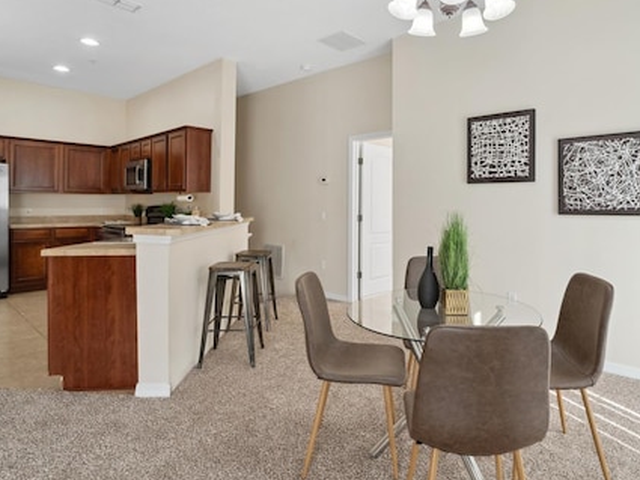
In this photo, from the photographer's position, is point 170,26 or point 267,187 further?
point 267,187

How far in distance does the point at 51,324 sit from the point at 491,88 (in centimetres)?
369

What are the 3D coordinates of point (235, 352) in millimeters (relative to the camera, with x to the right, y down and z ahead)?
(-677, 946, 3788)

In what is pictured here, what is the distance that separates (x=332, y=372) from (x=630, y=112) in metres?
2.75

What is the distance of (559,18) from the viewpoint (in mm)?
3213

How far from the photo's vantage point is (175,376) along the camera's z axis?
310 cm

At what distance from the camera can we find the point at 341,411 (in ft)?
8.50

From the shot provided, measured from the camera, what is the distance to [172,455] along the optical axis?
2.21 metres

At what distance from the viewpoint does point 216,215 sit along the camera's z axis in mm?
4716

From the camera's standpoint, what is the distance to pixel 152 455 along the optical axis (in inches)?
87.4

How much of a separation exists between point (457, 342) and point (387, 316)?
793mm

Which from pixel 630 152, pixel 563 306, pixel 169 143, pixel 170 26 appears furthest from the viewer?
pixel 169 143

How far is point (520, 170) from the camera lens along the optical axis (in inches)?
136

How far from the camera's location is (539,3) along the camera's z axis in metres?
3.32

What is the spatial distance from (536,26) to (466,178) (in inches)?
51.4

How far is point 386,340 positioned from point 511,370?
2.83 metres

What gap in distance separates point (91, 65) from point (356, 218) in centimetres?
375

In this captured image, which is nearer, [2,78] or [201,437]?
[201,437]

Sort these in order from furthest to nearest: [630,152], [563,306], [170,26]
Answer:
[170,26] → [630,152] → [563,306]

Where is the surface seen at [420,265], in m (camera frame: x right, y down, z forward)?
(0.67, 0.17, 2.83)

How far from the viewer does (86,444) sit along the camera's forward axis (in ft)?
7.75

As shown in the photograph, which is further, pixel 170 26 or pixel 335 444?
pixel 170 26

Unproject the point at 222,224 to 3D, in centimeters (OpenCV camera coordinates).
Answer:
(-84, -13, 410)
